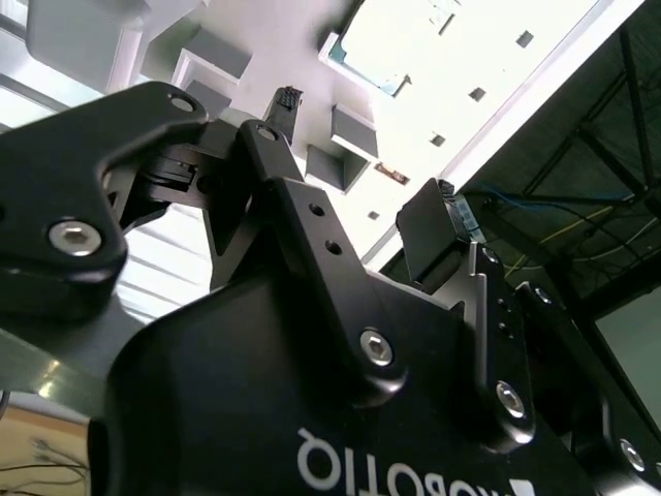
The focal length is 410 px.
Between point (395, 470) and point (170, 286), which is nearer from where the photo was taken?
point (395, 470)

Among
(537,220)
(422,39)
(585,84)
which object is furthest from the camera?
(537,220)

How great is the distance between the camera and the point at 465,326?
0.316 ft

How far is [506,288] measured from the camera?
0.368 ft

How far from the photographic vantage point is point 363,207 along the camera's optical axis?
0.33 m

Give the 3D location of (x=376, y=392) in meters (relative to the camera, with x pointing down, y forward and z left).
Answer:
(0.023, 0.066, -0.008)

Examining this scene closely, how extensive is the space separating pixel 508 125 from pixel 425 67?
0.08m

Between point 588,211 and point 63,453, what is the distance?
1.59 meters

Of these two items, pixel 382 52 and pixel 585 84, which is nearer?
pixel 382 52

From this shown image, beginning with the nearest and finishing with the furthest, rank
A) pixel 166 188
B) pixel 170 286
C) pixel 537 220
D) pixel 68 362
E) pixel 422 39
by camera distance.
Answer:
pixel 68 362
pixel 166 188
pixel 422 39
pixel 170 286
pixel 537 220

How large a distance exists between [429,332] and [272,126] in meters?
0.07

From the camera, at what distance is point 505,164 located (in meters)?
1.17

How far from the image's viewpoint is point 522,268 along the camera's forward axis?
145.1 cm

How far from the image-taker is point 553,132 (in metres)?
1.10

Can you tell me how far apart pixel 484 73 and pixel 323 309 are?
249 millimetres

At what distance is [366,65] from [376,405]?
0.731 ft

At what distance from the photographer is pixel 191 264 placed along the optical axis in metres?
0.38

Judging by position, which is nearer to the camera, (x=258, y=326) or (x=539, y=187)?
(x=258, y=326)

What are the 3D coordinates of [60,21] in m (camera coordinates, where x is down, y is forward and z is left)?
(-0.063, 0.114, 0.075)

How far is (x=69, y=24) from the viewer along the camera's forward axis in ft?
0.37

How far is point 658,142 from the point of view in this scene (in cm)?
111.7

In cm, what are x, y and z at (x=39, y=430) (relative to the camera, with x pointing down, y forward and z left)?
(39.7, 87.4, 62.4)

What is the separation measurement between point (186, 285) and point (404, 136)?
0.818 ft
